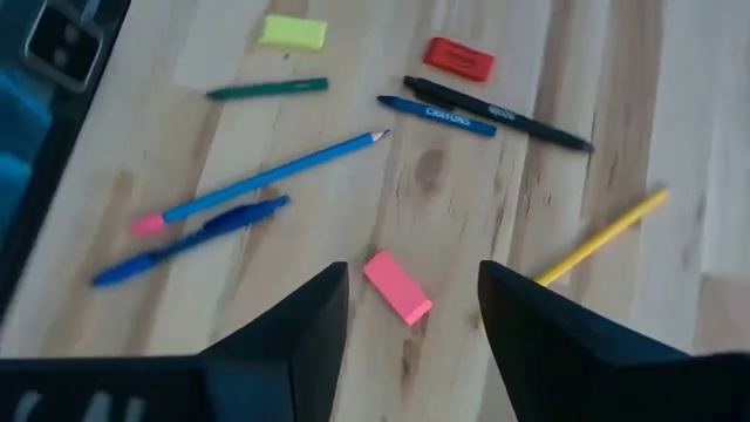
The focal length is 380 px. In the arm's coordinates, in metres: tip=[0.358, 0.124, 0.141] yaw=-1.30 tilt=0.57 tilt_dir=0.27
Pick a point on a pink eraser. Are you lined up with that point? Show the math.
Pink eraser: at (399, 287)
Going straight down, the gripper lands at: (398, 287)
Error right in the picture ≈ 0.001 m
Error up in the picture ≈ 0.000 m
Picture right, in the arm's axes = (cos(yaw), sin(yaw)) = (cos(-1.30), sin(-1.30)) = (0.267, -0.964)
Picture up, in the arm's axes = (-sin(yaw), cos(yaw)) = (0.964, 0.267)
Move = error right · picture right + error up · picture up = 0.001 · (0.267, -0.964) + 0.000 · (0.964, 0.267) = (0.000, -0.001) m
New position = tip + move = (0.358, 0.124) + (0.000, -0.001) = (0.358, 0.123) m
Distance to move = √(0.000² + (-0.001)²) = 0.001 m
Lined up (within 0.02 m)? 0.001 < 0.02, so yes
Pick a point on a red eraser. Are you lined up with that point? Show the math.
Red eraser: at (458, 59)
Going straight down, the gripper lands at: (398, 287)
Error right in the picture ≈ 0.047 m
Error up in the picture ≈ 0.169 m
Picture right, in the arm's axes = (cos(yaw), sin(yaw)) = (cos(-1.30), sin(-1.30)) = (0.267, -0.964)
Picture up, in the arm's axes = (-sin(yaw), cos(yaw)) = (0.964, 0.267)
Move = error right · picture right + error up · picture up = 0.047 · (0.267, -0.964) + 0.169 · (0.964, 0.267) = (0.175, 0.000) m
New position = tip + move = (0.358, 0.124) + (0.175, 0.000) = (0.533, 0.124) m
Distance to move = √(0.175² + 0.000²) = 0.175 m
Lined up (within 0.02 m)? 0.175 ≥ 0.02, so no
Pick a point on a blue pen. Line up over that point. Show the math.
Blue pen: at (191, 239)
Going straight down, the gripper lands at: (398, 287)
Error right in the picture ≈ -0.138 m
Error up in the picture ≈ 0.030 m
Picture right, in the arm's axes = (cos(yaw), sin(yaw)) = (cos(-1.30), sin(-1.30)) = (0.267, -0.964)
Picture up, in the arm's axes = (-sin(yaw), cos(yaw)) = (0.964, 0.267)
Move = error right · picture right + error up · picture up = -0.138 · (0.267, -0.964) + 0.030 · (0.964, 0.267) = (-0.008, 0.141) m
New position = tip + move = (0.358, 0.124) + (-0.008, 0.141) = (0.350, 0.265) m
Distance to move = √((-0.008)² + 0.141²) = 0.141 m
Lined up already (within 0.02 m)? 0.141 ≥ 0.02, so no
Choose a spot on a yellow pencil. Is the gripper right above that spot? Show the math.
Yellow pencil: at (600, 238)
Going straight down, the gripper lands at: (398, 287)
Error right in the picture ≈ 0.140 m
Error up in the picture ≈ 0.033 m
Picture right, in the arm's axes = (cos(yaw), sin(yaw)) = (cos(-1.30), sin(-1.30)) = (0.267, -0.964)
Picture up, in the arm's axes = (-sin(yaw), cos(yaw)) = (0.964, 0.267)
Move = error right · picture right + error up · picture up = 0.140 · (0.267, -0.964) + 0.033 · (0.964, 0.267) = (0.069, -0.126) m
New position = tip + move = (0.358, 0.124) + (0.069, -0.126) = (0.427, -0.002) m
Distance to move = √(0.069² + (-0.126)²) = 0.144 m
Lined up (within 0.02 m)? 0.144 ≥ 0.02, so no
